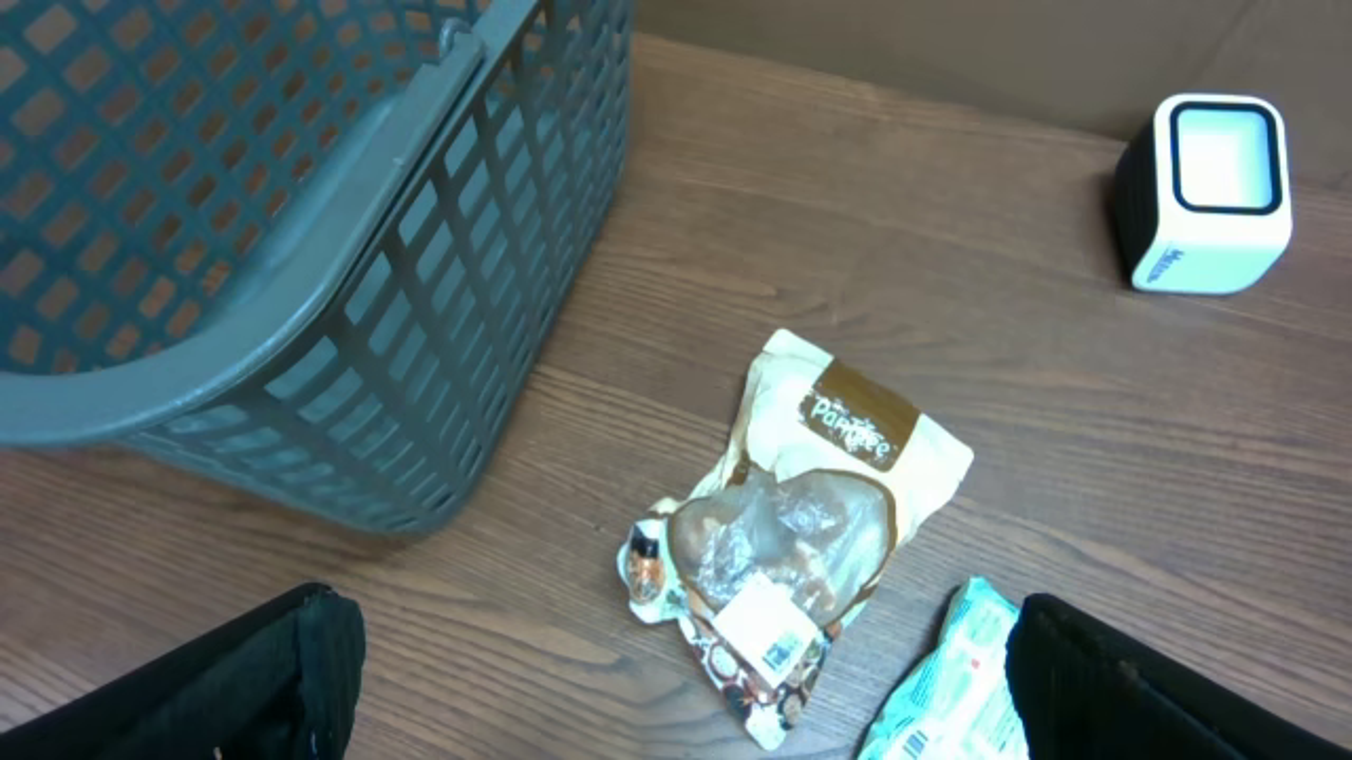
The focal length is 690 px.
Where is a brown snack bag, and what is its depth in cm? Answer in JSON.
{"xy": [753, 560], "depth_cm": 39.0}
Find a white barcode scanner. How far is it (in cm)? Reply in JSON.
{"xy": [1198, 182], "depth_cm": 47.7}
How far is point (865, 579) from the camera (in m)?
0.406
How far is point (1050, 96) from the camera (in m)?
0.594
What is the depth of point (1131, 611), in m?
0.409
